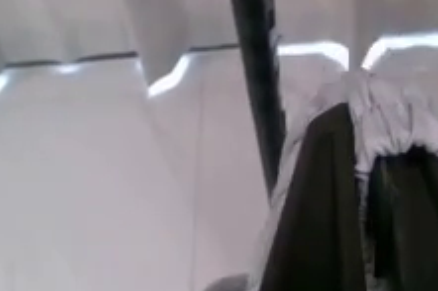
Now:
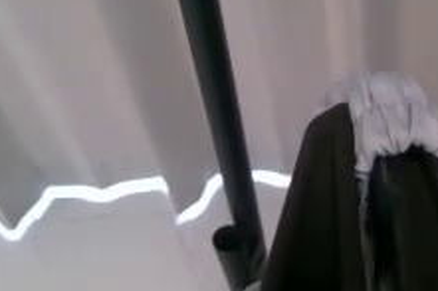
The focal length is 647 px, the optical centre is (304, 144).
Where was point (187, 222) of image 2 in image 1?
[160, 94]
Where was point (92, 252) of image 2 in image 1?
[55, 127]
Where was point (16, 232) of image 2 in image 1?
out of view
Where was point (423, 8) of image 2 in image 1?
out of view
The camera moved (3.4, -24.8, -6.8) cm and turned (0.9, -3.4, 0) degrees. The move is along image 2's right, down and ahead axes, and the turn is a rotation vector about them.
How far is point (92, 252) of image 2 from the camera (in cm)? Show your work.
In image 1: (55, 127)
Lens distortion: small
With the camera's turn undone = (55, 127) rotated by (-0.9, 3.4, 0) degrees = (98, 137)
Parallax in y = 137 - 252 = -115 px
Pixels from centre = 137 - 144 = -7 px
Depth = (focal length · move down - pixels from centre · move ahead) / parallax = (647 · (-24.8) - (-7) · (-6.8)) / (-115) = (-16045.6 - 47.6) / (-115) = -16093.2 / (-115) = 139.9 cm
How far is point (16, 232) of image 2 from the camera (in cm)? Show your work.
In image 1: out of view, so can't triangulate
Depth by eye ≈ 145.2 cm
